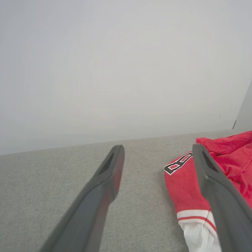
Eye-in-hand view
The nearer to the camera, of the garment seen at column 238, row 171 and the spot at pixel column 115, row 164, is the spot at pixel column 115, row 164.
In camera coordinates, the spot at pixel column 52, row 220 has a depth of 303 millimetres.
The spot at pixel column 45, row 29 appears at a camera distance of 436 millimetres.
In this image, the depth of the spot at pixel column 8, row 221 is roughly 312 millimetres.
